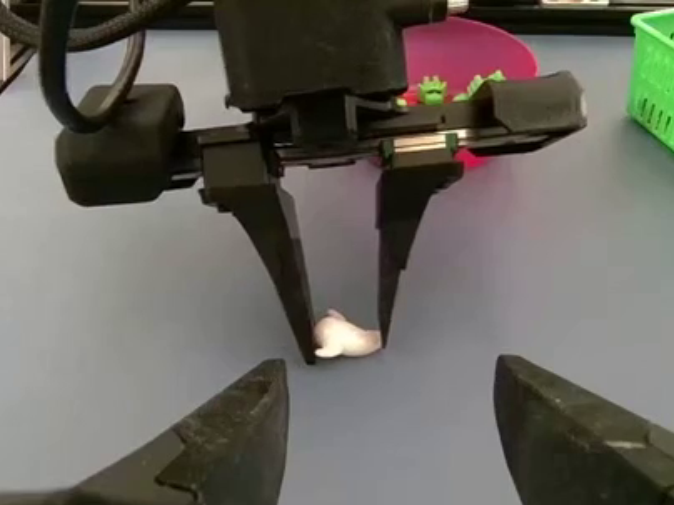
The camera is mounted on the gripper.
Need to align with the pink bowl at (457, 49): what's my horizontal and vertical correction?
A. right 0.06 m, down 0.08 m
B. left 0.06 m, down 0.08 m
C. right 0.06 m, up 0.08 m
D. left 0.06 m, up 0.08 m
Answer:
C. right 0.06 m, up 0.08 m
With 0.15 m more along my pointing direction, would I still be short of the pink bowl?
A. No
B. Yes
Answer:
B. Yes
